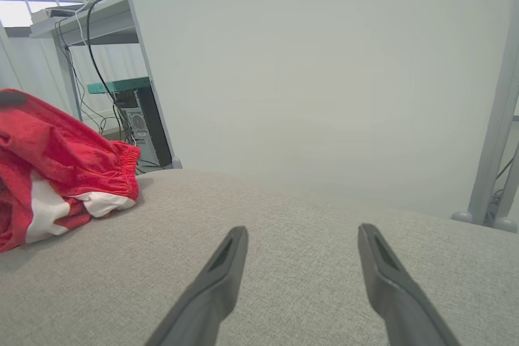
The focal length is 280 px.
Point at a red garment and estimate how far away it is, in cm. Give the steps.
Pixel: (44, 176)
Edge pixels: (12, 107), (51, 235)
Size in the image = √((51 - 12)² + (235 - 107)²) = 134 px
Actual size ≈ 14.6 cm
Distance from the camera = focal length · actual size / size in the image = 280 · 14.6 / 134 = 30.5 cm
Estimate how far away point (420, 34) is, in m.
0.47
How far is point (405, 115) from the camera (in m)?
0.53
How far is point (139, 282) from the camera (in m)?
0.22
